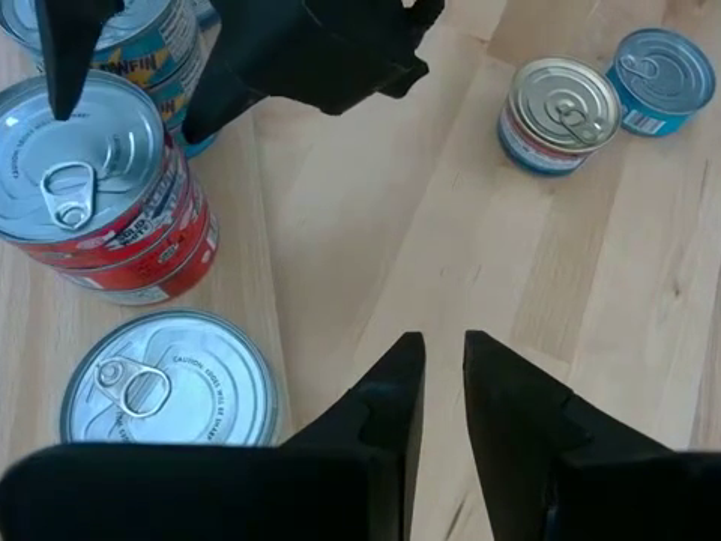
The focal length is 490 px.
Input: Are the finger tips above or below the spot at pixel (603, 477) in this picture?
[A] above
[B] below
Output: [A] above
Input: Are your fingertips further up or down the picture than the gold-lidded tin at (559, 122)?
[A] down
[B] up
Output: [A] down
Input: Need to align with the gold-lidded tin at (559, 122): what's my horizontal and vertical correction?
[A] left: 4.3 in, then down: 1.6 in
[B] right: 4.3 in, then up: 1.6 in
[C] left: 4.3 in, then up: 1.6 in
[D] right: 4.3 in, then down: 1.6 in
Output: [B] right: 4.3 in, then up: 1.6 in
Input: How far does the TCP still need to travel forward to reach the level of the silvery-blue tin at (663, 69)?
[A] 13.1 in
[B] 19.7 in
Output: [A] 13.1 in
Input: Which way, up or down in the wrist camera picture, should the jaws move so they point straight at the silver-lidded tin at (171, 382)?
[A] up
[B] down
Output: [B] down
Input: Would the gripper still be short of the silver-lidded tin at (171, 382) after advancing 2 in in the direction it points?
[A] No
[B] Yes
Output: [B] Yes
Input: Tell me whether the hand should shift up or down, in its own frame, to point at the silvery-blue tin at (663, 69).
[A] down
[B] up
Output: [B] up
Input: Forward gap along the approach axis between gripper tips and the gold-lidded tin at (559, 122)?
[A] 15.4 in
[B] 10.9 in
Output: [B] 10.9 in
